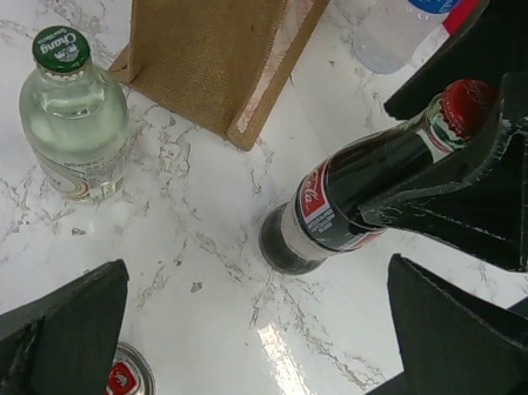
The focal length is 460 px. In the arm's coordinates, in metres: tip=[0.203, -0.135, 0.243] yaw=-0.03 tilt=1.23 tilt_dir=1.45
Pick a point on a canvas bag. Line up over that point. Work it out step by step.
Canvas bag: at (228, 5)
Spot straight below the gripper: (186, 334)
Gap right in the image ≈ 0.004 m
Gap up in the image ≈ 0.200 m
Image right, in the arm's axes = (cos(yaw), sin(yaw)) = (cos(-0.03), sin(-0.03)) = (1.000, -0.030)
Image up, in the arm's axes = (-sin(yaw), cos(yaw)) = (0.030, 1.000)
Move = gap right × image right + gap up × image up = 0.004 × (1.000, -0.030) + 0.200 × (0.030, 1.000) = (0.010, 0.200) m
Target = tip + move = (0.203, -0.135) + (0.010, 0.200) = (0.213, 0.065) m
Distance to move = √(0.010² + 0.200²) = 0.200 m
Lined up already (within 0.02 m)? 0.200 ≥ 0.02, so no
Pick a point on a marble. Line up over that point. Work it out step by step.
Marble: at (255, 352)
Spot straight below the gripper: (186, 334)
Gap right in the image ≈ 0.056 m
Gap up in the image ≈ -0.013 m
Image right, in the arm's axes = (cos(yaw), sin(yaw)) = (cos(-0.03), sin(-0.03)) = (1.000, -0.030)
Image up, in the arm's axes = (-sin(yaw), cos(yaw)) = (0.030, 1.000)
Move = gap right × image right + gap up × image up = 0.056 × (1.000, -0.030) + (-0.013) × (0.030, 1.000) = (0.056, -0.015) m
Target = tip + move = (0.203, -0.135) + (0.056, -0.015) = (0.259, -0.150) m
Distance to move = √(0.056² + (-0.015)²) = 0.058 m
Lined up already (within 0.02 m)? 0.058 ≥ 0.02, so no
